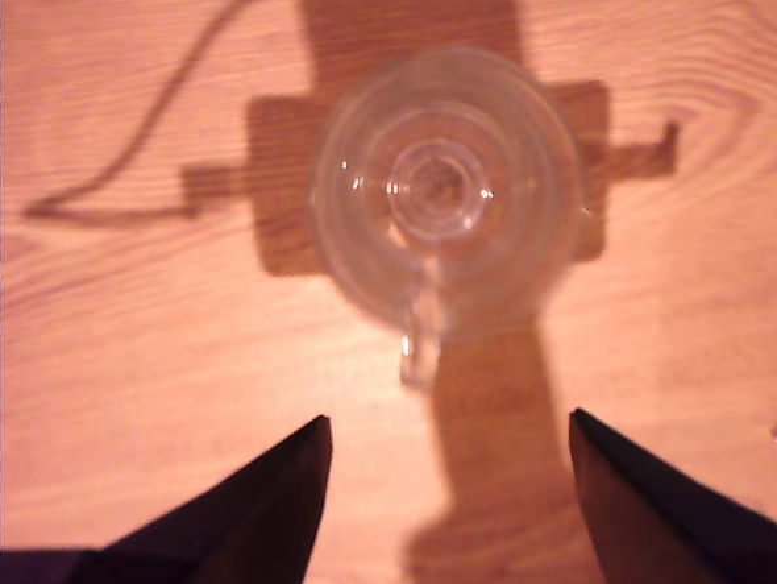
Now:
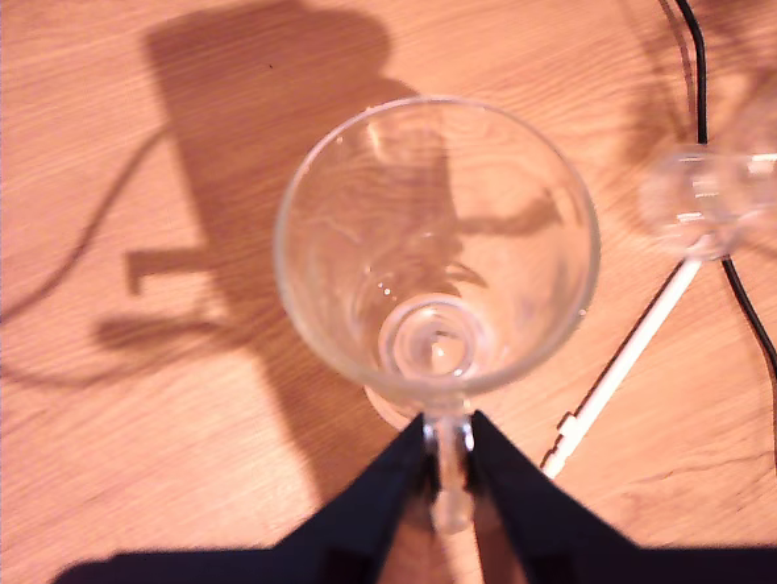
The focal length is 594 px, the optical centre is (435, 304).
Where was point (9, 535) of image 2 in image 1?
[208, 340]
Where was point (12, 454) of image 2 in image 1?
[229, 257]
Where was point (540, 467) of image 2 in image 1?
[772, 434]
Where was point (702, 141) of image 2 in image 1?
out of view
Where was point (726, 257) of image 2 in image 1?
out of view
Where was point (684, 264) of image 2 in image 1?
out of view
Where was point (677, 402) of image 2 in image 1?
out of view
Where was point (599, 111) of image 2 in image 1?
out of view
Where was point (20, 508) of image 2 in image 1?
[225, 315]
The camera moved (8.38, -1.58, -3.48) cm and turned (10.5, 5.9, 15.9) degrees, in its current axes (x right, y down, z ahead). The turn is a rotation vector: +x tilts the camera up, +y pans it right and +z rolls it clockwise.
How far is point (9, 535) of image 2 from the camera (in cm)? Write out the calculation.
Match in image 1: (208, 340)
Lens distortion: small
With the camera's turn undone = (208, 340) rotated by (-10.5, -5.9, -15.9) degrees = (161, 531)
Parallax in x = 161 − 9 = 152 px
Pixels from centre = 161 − 435 = -274 px
Depth = (focal length × move right − pixels from centre × move ahead) / parallax = (594 × 8.38 − (-274) × (-3.48)) / 152 = (4977.72 − 953.52) / 152 = 4024.2 / 152 = 26.5 cm
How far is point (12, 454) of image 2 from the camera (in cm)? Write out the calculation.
Match in image 1: (229, 257)
Lens distortion: small
With the camera's turn undone = (229, 257) rotated by (-10.5, -5.9, -15.9) degrees = (166, 436)
Parallax in x = 166 − 12 = 154 px
Pixels from centre = 166 − 435 = -269 px
Depth = (focal length × move right − pixels from centre × move ahead) / parallax = (594 × 8.38 − (-269) × (-3.48)) / 154 = (4977.72 − 936.12) / 154 = 4041.6 / 154 = 26.2 cm
